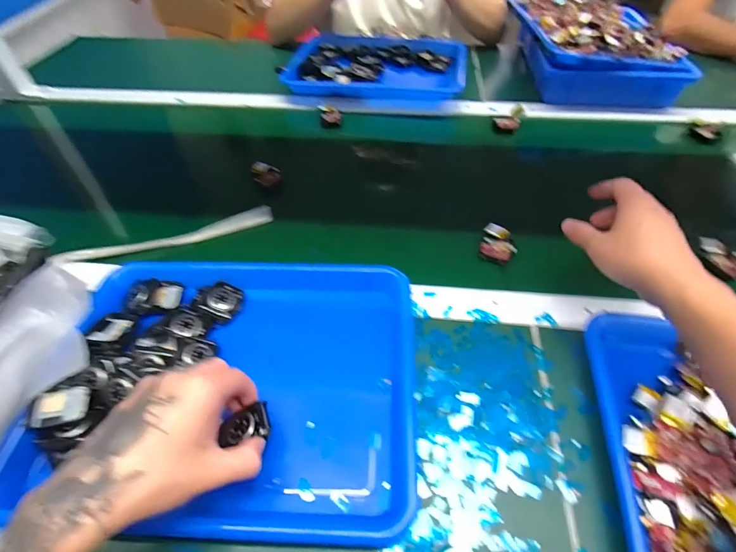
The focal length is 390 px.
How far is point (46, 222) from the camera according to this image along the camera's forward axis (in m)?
0.84

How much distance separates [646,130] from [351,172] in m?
0.70

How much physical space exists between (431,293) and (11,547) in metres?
0.37

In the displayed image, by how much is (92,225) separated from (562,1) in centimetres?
111.9

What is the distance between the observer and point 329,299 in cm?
42.2

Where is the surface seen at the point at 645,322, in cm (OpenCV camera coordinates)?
(27.5, 4.6, 38.3)

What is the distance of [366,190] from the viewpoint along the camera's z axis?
1.15 m

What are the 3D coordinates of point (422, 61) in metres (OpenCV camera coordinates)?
(0.107, -0.425, 0.763)

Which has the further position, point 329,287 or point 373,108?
point 373,108

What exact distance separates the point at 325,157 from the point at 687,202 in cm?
106.8

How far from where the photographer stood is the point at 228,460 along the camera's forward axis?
0.26 metres

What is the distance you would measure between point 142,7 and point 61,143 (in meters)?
1.21

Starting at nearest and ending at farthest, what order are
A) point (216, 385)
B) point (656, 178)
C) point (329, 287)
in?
1. point (216, 385)
2. point (329, 287)
3. point (656, 178)

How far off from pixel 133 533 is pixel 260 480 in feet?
0.30

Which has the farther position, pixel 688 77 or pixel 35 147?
pixel 35 147

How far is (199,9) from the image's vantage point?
166.6 centimetres

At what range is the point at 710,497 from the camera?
275mm

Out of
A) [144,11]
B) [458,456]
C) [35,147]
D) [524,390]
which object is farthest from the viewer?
[144,11]

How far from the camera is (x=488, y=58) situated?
87.7cm

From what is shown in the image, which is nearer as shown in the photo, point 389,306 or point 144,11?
point 389,306

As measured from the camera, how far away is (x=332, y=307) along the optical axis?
0.42 meters

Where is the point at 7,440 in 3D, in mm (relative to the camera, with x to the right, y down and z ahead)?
(-288, 132, 309)

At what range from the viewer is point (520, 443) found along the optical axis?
0.33m
